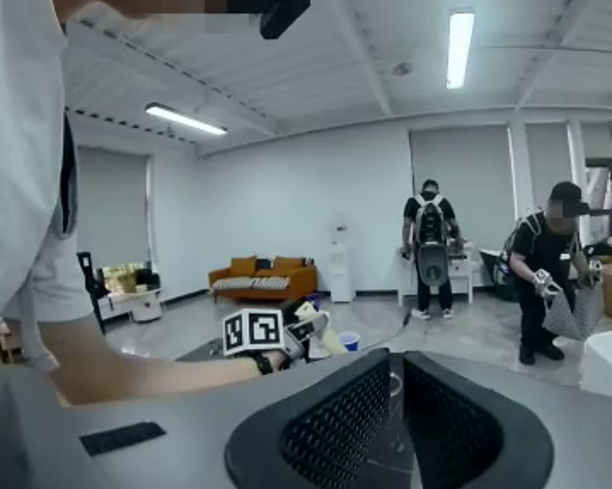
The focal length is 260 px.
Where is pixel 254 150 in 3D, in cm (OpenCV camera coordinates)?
(-94.3, -159.8, 450.6)

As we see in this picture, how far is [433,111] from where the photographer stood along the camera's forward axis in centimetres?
298.1

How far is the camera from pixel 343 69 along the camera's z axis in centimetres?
245.9

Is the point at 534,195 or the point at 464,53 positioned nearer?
the point at 464,53

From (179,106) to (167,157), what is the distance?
140.1 centimetres

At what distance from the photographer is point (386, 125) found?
351.2 cm

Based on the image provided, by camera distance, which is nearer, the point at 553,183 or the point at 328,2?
the point at 328,2

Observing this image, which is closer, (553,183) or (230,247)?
(553,183)

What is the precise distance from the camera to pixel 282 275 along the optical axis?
13.272 feet

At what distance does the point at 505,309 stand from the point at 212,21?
159.20 inches

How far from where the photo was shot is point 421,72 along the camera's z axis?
2.36m

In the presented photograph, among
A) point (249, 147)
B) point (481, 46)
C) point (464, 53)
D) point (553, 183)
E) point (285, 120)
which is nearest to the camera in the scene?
point (464, 53)

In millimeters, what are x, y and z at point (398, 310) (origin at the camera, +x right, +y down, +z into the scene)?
(1112, 861, 3063)

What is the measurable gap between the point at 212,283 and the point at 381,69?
4.01 metres

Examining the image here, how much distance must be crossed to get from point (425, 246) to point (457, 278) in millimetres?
902

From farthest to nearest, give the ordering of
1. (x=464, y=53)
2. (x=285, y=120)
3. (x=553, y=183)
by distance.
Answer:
1. (x=285, y=120)
2. (x=553, y=183)
3. (x=464, y=53)

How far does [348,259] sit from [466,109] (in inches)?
111.95

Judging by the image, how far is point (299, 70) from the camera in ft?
8.45

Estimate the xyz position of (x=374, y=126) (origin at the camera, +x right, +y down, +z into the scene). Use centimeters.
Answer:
(95.2, -179.7, 359.1)

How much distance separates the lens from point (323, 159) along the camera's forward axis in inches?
156.80

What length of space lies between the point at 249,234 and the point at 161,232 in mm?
1549

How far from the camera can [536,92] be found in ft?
7.23

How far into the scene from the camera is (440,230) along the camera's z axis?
7.506 feet
